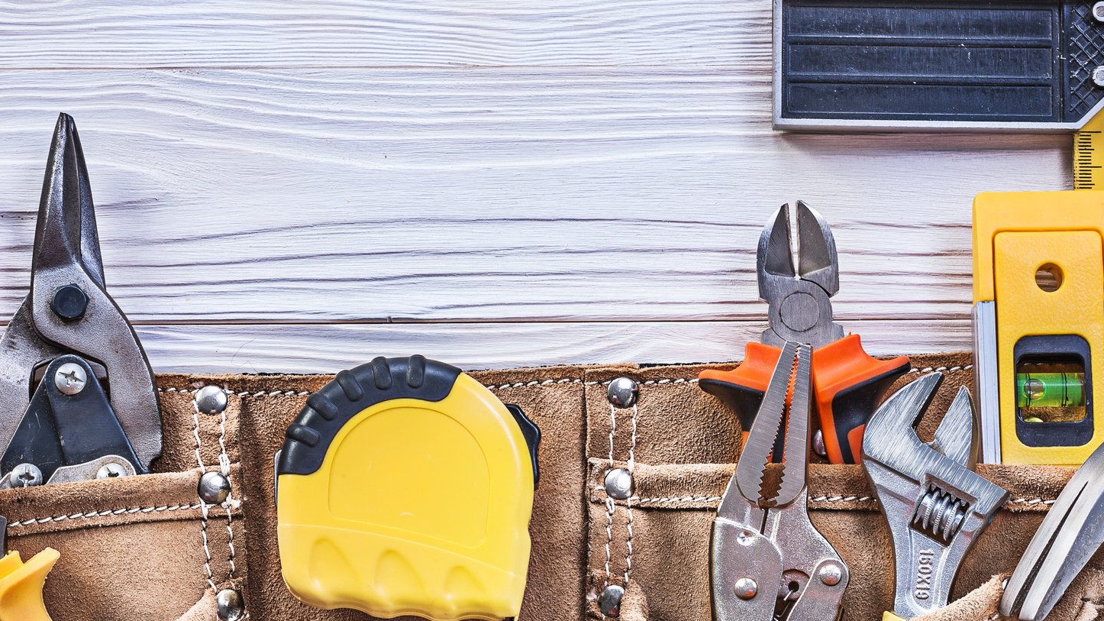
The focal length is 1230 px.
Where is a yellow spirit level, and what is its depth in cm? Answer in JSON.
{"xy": [1047, 325], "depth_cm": 35.8}
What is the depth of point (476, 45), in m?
0.410
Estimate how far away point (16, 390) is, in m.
0.366
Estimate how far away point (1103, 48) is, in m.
0.398
